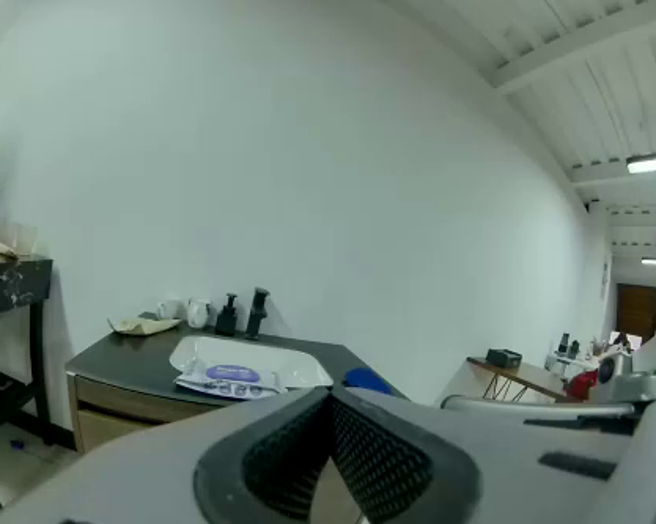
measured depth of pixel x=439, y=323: 120.4cm.
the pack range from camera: 42.8cm.
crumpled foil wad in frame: No.
